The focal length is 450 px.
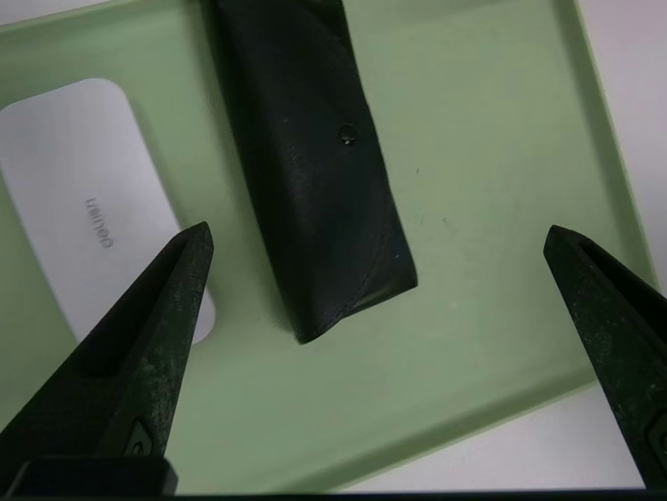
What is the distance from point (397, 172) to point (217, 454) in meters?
0.177

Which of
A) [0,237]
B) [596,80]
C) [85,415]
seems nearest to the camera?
[85,415]

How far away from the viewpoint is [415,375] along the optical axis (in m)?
0.247

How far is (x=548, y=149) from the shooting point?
0.258 meters

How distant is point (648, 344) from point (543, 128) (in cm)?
21.2

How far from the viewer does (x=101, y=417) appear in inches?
2.69

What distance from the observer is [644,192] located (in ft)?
0.879

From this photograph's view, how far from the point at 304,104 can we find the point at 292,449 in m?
0.176

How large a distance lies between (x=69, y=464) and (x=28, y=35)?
24.0cm

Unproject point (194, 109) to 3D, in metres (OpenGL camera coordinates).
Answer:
(-0.072, 0.073, -0.234)

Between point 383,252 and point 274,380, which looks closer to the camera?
point 383,252

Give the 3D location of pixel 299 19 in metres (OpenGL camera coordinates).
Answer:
(-0.016, 0.107, -0.208)

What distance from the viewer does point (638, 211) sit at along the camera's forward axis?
267 mm

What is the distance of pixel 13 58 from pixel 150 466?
0.799 feet

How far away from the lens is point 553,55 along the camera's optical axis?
0.852 feet

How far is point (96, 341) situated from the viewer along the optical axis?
0.272 feet

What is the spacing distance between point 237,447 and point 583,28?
30.3cm

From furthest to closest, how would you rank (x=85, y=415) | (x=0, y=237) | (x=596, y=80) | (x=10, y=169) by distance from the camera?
(x=596, y=80)
(x=0, y=237)
(x=10, y=169)
(x=85, y=415)

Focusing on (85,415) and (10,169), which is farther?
(10,169)

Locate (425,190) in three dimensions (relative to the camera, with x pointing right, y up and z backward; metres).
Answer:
(0.051, 0.033, -0.249)

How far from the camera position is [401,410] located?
0.246 m

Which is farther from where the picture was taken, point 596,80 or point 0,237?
point 596,80

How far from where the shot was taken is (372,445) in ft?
0.799
